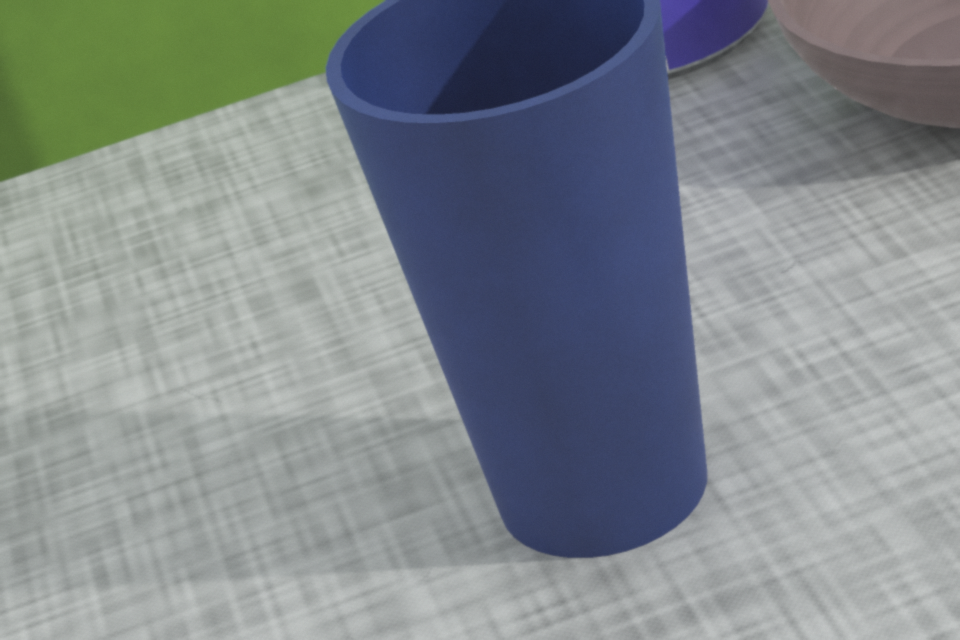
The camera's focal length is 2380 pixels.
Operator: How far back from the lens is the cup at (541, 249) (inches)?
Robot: 17.7 in
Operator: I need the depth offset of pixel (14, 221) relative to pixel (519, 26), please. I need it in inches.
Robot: 7.6 in
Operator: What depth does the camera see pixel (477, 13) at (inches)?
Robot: 19.2 in
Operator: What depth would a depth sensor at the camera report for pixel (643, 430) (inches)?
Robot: 19.0 in
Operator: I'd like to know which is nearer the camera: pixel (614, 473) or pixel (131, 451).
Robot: pixel (614, 473)
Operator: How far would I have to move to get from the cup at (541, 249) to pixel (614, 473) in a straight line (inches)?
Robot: 2.4 in
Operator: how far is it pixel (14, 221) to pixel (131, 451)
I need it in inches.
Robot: 5.3 in
